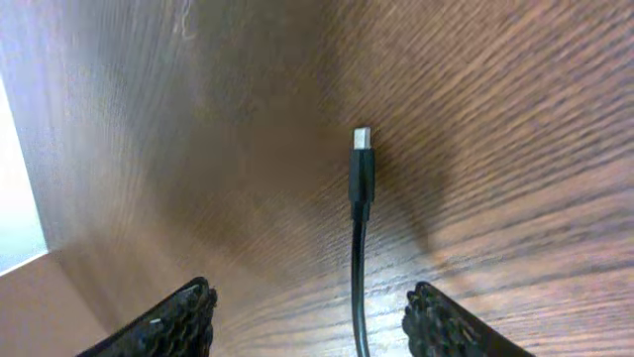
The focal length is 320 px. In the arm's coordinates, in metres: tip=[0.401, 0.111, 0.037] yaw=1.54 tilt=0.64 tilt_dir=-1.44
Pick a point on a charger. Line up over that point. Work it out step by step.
Charger: pixel (358, 247)
Going straight down, the gripper lands at: (383, 219)
Gap right in the image ~ -0.005 m
Gap up in the image ~ -0.010 m
Image right, in the arm's axes = (cos(yaw), sin(yaw)) = (cos(1.54), sin(1.54)) = (0.031, 1.000)
Image up, in the arm's axes = (-sin(yaw), cos(yaw)) = (-1.000, 0.031)
Move = gap right * image right + gap up * image up = -0.005 * (0.031, 1.000) + (-0.010) * (-1.000, 0.031) = (0.010, -0.005) m
New position = tip + move = (0.401, 0.111) + (0.010, -0.005) = (0.411, 0.106) m
Distance to move = sqrt(0.010**2 + (-0.005)**2) = 0.011 m
Lined up already (within 0.02 m)? 0.011 < 0.02, so yes
